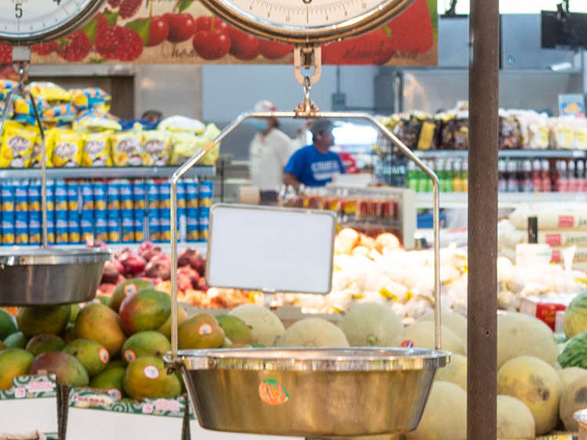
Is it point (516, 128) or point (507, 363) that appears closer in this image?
point (507, 363)

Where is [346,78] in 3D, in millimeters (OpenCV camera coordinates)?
(597, -1616, 17225)

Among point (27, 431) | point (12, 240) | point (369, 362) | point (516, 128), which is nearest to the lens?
point (369, 362)

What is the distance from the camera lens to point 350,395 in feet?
5.96

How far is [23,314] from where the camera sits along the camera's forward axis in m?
3.84

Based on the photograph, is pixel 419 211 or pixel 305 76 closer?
pixel 305 76

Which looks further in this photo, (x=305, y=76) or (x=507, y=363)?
(x=507, y=363)

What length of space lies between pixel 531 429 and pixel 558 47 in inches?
369

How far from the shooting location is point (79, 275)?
3.05 meters

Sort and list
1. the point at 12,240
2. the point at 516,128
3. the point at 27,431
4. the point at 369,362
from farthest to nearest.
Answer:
the point at 516,128 → the point at 12,240 → the point at 27,431 → the point at 369,362

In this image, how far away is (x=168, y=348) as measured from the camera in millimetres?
3716

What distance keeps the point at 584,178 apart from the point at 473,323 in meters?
7.40

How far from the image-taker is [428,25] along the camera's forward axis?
5.11 meters

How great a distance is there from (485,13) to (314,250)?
0.49 m

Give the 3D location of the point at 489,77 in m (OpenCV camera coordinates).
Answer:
(0.24, -0.17, 1.85)

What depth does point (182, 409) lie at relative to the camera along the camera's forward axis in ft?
11.7

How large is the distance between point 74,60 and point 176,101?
7322 millimetres

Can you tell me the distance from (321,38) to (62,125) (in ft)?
20.3

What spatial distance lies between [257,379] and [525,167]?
24.2ft

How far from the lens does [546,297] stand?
5286 millimetres

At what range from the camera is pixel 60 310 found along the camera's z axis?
12.5 feet

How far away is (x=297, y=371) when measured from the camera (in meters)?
1.79

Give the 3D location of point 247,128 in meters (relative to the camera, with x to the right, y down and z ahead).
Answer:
(-0.43, -0.86, 14.10)
